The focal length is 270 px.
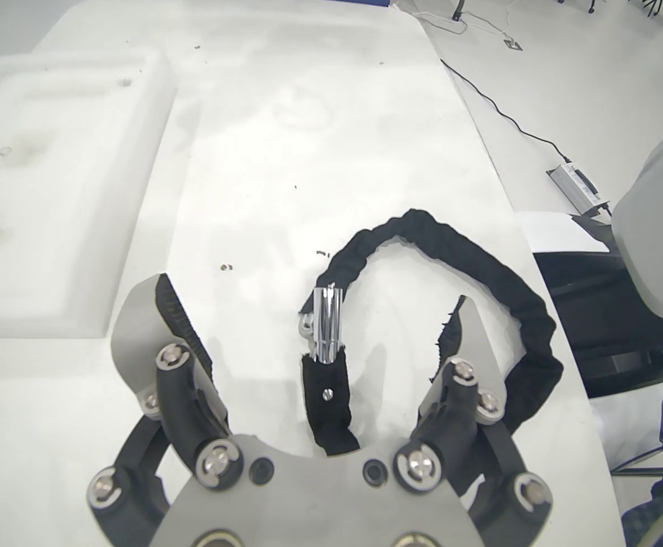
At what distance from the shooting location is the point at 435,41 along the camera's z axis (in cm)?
174.2

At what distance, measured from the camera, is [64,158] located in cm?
20.2

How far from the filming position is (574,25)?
240.3cm

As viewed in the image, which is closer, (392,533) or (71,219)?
(392,533)

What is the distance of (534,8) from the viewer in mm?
2421

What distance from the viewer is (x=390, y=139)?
31.3 cm

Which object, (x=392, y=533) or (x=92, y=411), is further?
(x=92, y=411)

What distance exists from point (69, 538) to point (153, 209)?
23.6cm

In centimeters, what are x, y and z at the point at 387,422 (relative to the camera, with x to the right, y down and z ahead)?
(3.9, 10.2, 17.8)

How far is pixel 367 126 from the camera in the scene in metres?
0.317

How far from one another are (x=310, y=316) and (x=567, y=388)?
216mm

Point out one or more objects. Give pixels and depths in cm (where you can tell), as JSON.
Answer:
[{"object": "black chain", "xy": [480, 275]}, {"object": "table", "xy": [313, 124], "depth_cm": 30.6}]

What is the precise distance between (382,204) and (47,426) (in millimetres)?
308

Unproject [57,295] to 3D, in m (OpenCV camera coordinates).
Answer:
(-0.164, 0.013, 0.144)

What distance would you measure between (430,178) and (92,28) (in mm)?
534

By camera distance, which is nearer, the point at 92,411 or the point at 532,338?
the point at 92,411

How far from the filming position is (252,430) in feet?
0.538

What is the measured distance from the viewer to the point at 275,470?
0.056m
